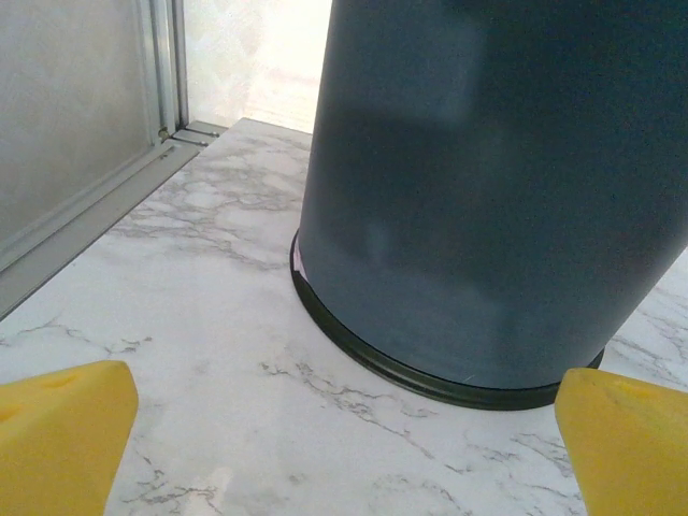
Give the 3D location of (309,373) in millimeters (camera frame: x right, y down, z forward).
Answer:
(-18, 65, 232)

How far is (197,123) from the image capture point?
510 mm

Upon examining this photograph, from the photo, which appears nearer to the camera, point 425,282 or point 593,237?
point 593,237

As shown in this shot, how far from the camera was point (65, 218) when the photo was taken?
1.063 feet

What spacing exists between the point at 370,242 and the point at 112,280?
169mm

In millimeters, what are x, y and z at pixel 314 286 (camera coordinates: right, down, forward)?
(-17, 19, 260)

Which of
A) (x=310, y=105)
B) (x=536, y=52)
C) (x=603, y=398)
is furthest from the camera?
(x=310, y=105)

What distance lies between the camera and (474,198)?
16.4 centimetres

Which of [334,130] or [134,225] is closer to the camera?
[334,130]

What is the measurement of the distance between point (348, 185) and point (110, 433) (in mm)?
149

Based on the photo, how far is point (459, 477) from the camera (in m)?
0.199

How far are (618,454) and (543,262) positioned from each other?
11.0 centimetres

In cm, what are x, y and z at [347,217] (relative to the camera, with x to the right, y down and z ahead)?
(0.3, -2.0, 21.4)

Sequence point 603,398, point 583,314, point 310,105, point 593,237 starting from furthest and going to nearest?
point 310,105 > point 583,314 > point 593,237 > point 603,398

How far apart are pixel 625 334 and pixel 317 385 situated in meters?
0.232

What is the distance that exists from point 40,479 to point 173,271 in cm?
22.2

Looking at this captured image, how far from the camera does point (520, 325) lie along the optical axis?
19.6 cm

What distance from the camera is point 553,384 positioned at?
238 mm

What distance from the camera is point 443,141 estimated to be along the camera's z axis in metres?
0.160

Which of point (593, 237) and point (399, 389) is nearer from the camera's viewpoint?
point (593, 237)

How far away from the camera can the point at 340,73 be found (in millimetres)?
196

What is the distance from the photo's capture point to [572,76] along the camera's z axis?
13.2 cm
